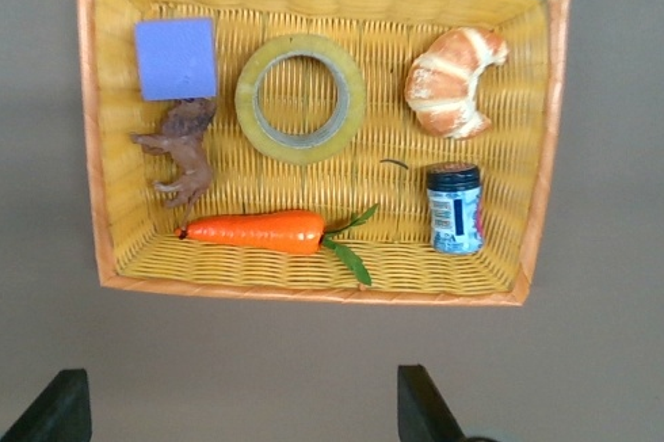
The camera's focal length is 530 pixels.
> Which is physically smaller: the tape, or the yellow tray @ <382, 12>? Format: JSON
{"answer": "tape"}
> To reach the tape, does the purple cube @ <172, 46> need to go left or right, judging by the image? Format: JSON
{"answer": "right"}
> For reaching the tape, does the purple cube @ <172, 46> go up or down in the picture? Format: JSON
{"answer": "down"}
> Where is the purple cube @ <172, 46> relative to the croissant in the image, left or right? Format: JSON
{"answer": "left"}
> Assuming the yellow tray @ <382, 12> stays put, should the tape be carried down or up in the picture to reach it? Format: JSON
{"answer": "up"}
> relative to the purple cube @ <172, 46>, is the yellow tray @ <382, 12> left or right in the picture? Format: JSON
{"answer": "right"}
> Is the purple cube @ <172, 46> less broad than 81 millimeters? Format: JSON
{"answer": true}
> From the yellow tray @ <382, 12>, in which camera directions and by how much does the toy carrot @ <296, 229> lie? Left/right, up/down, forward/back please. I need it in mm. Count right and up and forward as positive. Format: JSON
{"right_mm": -76, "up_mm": -194, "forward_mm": 29}
